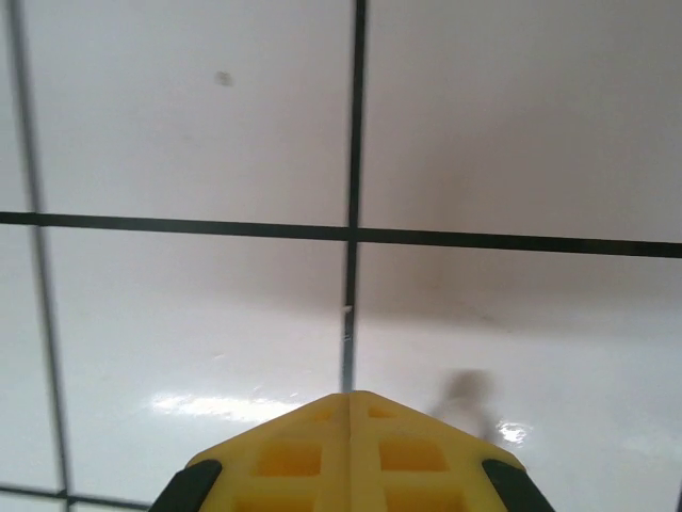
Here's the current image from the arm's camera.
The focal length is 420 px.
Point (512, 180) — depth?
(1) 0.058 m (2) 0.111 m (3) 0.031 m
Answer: 2
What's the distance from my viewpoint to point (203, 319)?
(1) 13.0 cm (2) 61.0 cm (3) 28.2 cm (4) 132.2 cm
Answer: 1
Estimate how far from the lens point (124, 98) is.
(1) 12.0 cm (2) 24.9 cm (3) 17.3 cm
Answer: 1
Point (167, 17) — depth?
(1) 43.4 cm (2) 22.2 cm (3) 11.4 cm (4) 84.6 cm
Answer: 3
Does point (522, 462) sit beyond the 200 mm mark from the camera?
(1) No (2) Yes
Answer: 1
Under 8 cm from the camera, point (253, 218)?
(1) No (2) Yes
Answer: 1
